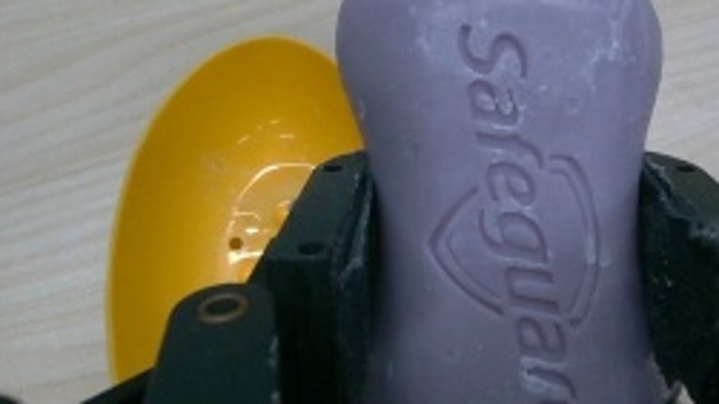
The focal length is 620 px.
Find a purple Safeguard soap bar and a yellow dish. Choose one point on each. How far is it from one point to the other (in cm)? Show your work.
Purple Safeguard soap bar: at (499, 27), depth ~ 7.9 cm
Yellow dish: at (253, 121), depth ~ 18.7 cm
Offset across the image ~ 6.6 cm
Depth offset = 18.7 - 7.9 = 10.8 cm
Total distance = sqrt(offset across the image**2 + depth offset**2) = sqrt(6.6**2 + 10.8**2) = 12.7 cm
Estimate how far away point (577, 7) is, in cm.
7.9
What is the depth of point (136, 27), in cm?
23.3
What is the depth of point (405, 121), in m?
0.08
